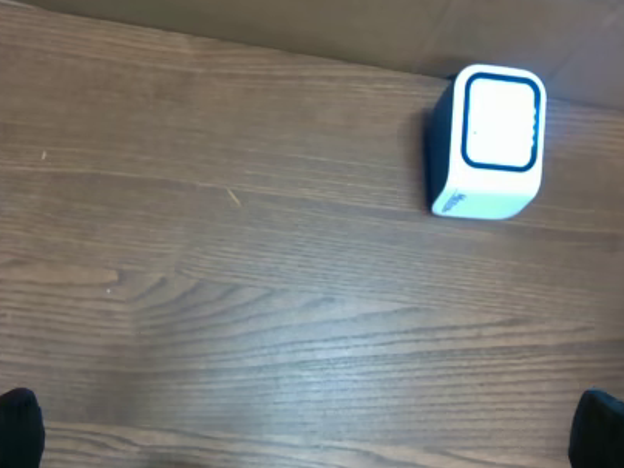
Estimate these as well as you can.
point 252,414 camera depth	40.6 cm
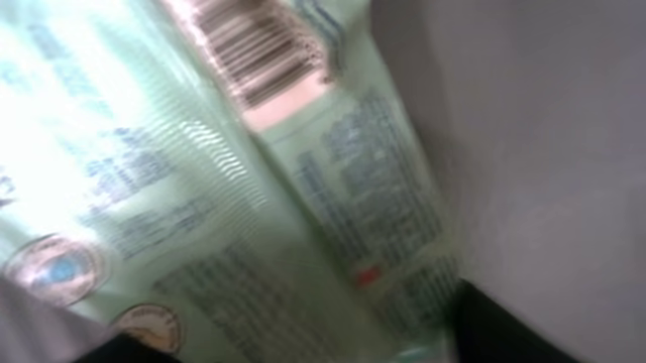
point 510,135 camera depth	9.6 cm
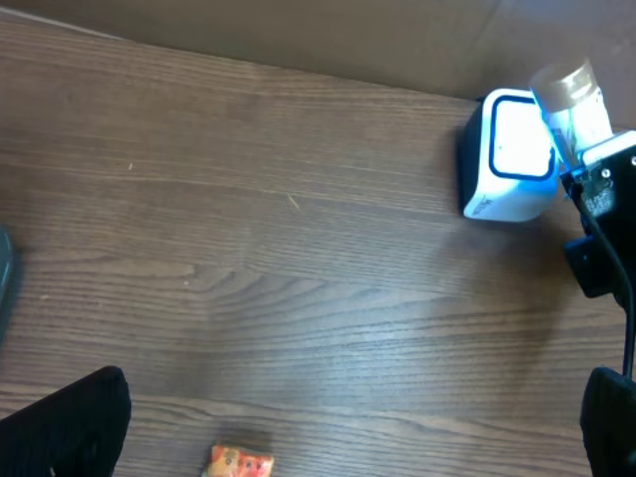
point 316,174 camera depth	48.3 cm
